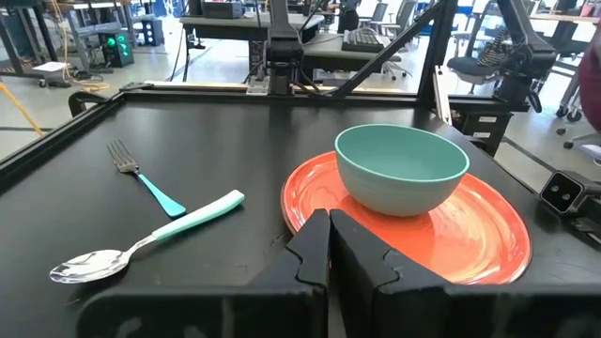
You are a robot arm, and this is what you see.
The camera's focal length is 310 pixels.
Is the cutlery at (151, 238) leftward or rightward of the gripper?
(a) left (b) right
a
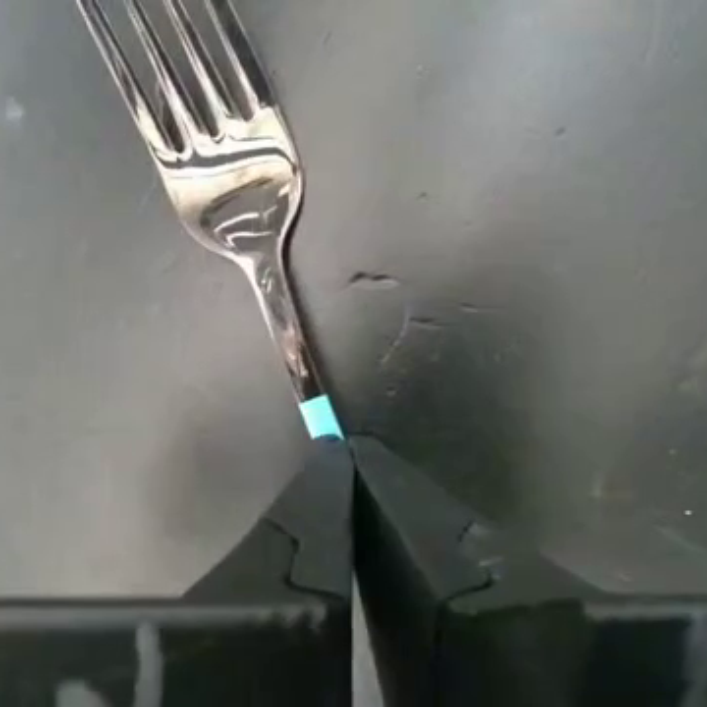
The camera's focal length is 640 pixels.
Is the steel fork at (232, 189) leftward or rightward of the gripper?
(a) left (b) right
a
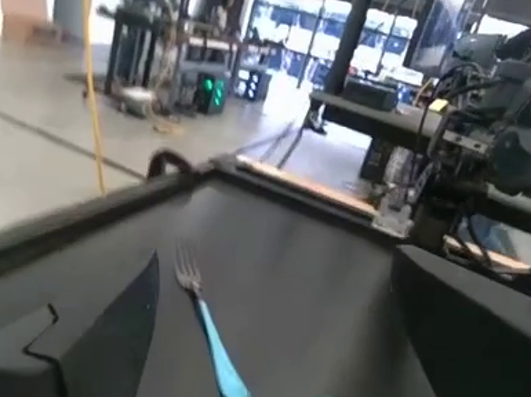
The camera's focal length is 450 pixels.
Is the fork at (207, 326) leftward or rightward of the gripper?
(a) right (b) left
b
